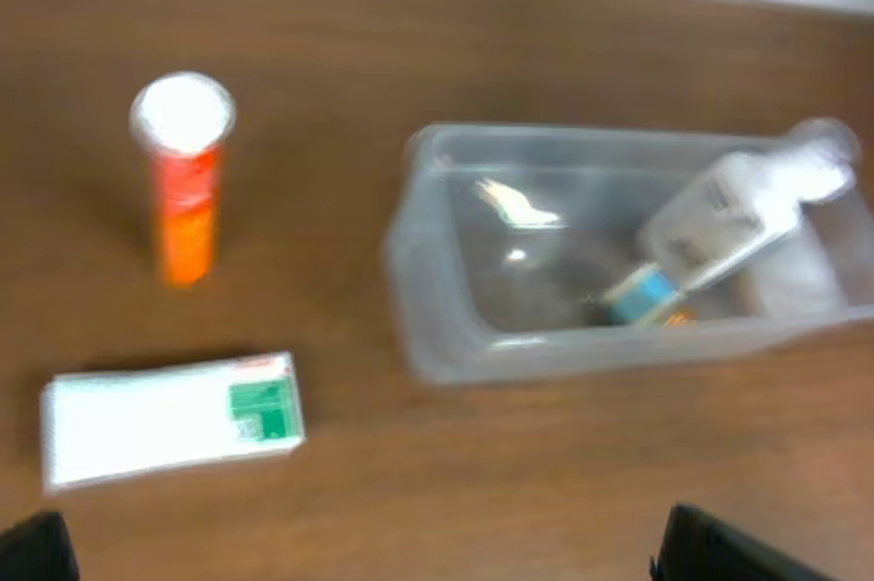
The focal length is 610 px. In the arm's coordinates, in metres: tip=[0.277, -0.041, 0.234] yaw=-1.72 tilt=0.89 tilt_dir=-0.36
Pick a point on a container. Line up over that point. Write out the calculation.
Container: pixel (502, 285)
Going straight down, the gripper lands at: (251, 572)
Gap right in the picture ~ 0.158 m
Gap up in the picture ~ 0.189 m
Picture right, in the arm's axes = (cos(yaw), sin(yaw)) = (cos(-1.72), sin(-1.72)) = (-0.149, -0.989)
Picture up, in the arm's axes = (-sin(yaw), cos(yaw)) = (0.989, -0.149)
Move = gap right * picture right + gap up * picture up = 0.158 * (-0.149, -0.989) + 0.189 * (0.989, -0.149) = (0.163, -0.184) m
Goal = tip + move = (0.277, -0.041) + (0.163, -0.184) = (0.440, -0.225) m
Length of the move = sqrt(0.163**2 + (-0.184)**2) = 0.246 m
Lined up before the move (within 0.02 m)? 0.246 >= 0.02, so no
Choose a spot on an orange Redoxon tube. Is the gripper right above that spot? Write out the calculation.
Orange Redoxon tube: pixel (181, 110)
Going straight down, the gripper lands at: (251, 572)
Gap right in the picture ~ -0.054 m
Gap up in the picture ~ 0.175 m
Picture right, in the arm's axes = (cos(yaw), sin(yaw)) = (cos(-1.72), sin(-1.72)) = (-0.149, -0.989)
Picture up, in the arm's axes = (-sin(yaw), cos(yaw)) = (0.989, -0.149)
Move = gap right * picture right + gap up * picture up = -0.054 * (-0.149, -0.989) + 0.175 * (0.989, -0.149) = (0.181, 0.027) m
Goal = tip + move = (0.277, -0.041) + (0.181, 0.027) = (0.458, -0.014) m
Length of the move = sqrt(0.181**2 + 0.027**2) = 0.183 m
Lined up (within 0.02 m)? 0.183 >= 0.02, so no
